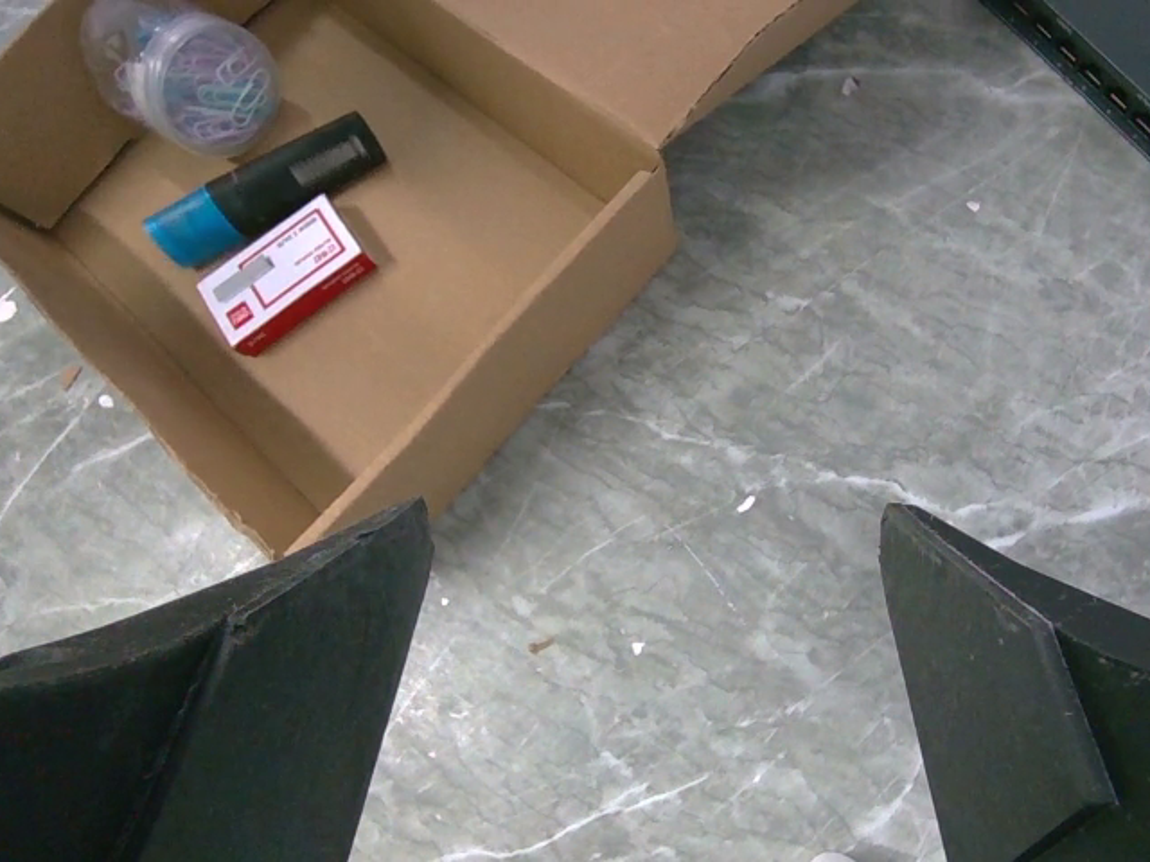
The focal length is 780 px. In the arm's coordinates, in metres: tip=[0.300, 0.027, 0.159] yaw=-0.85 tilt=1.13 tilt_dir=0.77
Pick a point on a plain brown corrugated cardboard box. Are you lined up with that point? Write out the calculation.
Plain brown corrugated cardboard box: at (525, 97)
Spot straight below the gripper: (721, 579)
Gap right in the picture ~ -0.073 m
Gap up in the picture ~ 0.189 m
Picture right, in the arm's axes = (cos(yaw), sin(yaw)) = (cos(-0.85), sin(-0.85)) = (0.660, -0.751)
Picture up, in the arm's axes = (-sin(yaw), cos(yaw)) = (0.751, 0.660)
Move = gap right * picture right + gap up * picture up = -0.073 * (0.660, -0.751) + 0.189 * (0.751, 0.660) = (0.094, 0.180) m
Goal = tip + move = (0.300, 0.027) + (0.094, 0.180) = (0.394, 0.207) m
Length of the move = sqrt(0.094**2 + 0.180**2) = 0.203 m
Lined up (within 0.02 m)? 0.203 >= 0.02, so no
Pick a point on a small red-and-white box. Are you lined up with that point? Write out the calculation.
Small red-and-white box: at (308, 261)
Spot straight below the gripper: (721, 579)
Gap right in the picture ~ -0.173 m
Gap up in the picture ~ 0.135 m
Picture right, in the arm's axes = (cos(yaw), sin(yaw)) = (cos(-0.85), sin(-0.85)) = (0.660, -0.751)
Picture up, in the arm's axes = (-sin(yaw), cos(yaw)) = (0.751, 0.660)
Move = gap right * picture right + gap up * picture up = -0.173 * (0.660, -0.751) + 0.135 * (0.751, 0.660) = (-0.013, 0.219) m
Goal = tip + move = (0.300, 0.027) + (-0.013, 0.219) = (0.287, 0.246) m
Length of the move = sqrt((-0.013)**2 + 0.219**2) = 0.219 m
Lined up (within 0.02 m)? 0.219 >= 0.02, so no
